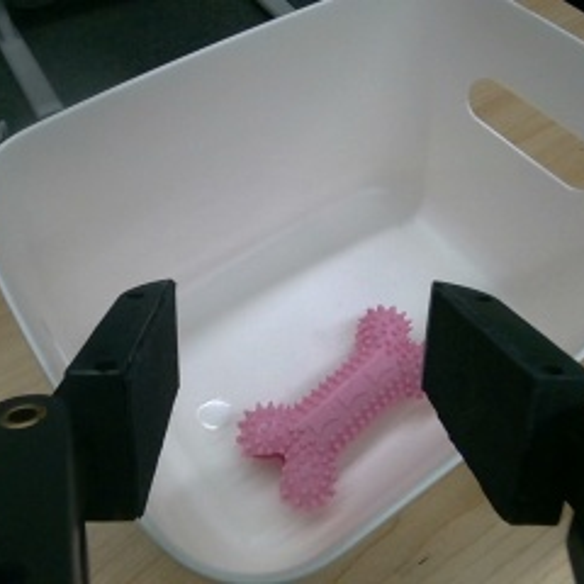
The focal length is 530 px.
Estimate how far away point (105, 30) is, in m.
1.522
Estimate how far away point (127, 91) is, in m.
0.213
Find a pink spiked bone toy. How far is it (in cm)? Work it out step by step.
Pixel: (302, 431)
Edges: (282, 460), (415, 342)
Apparent size = √((415 - 282)² + (460 - 342)²) = 178 px
Physical size ≈ 9.3 cm
Depth = focal length × physical size / apparent size = 530 × 9.3 / 178 = 27.7 cm
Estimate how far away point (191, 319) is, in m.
0.316
